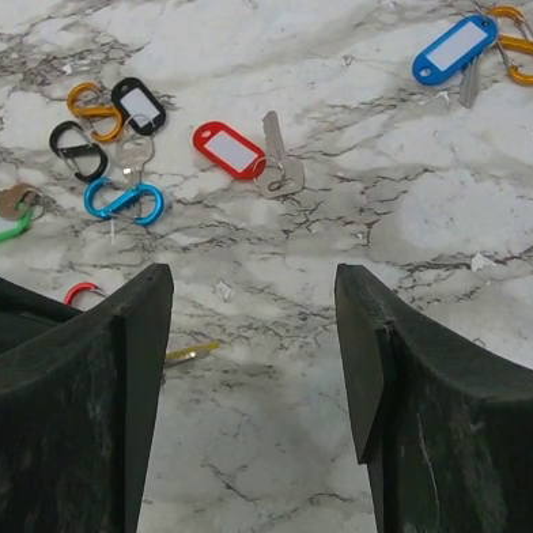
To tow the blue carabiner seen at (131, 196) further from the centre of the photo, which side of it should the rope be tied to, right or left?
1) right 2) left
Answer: 2
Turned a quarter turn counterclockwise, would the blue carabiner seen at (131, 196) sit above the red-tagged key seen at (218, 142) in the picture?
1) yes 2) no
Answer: 2
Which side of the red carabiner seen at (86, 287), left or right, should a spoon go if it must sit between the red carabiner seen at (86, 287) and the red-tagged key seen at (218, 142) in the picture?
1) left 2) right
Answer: 2
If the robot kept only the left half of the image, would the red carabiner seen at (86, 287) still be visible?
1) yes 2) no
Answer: 1
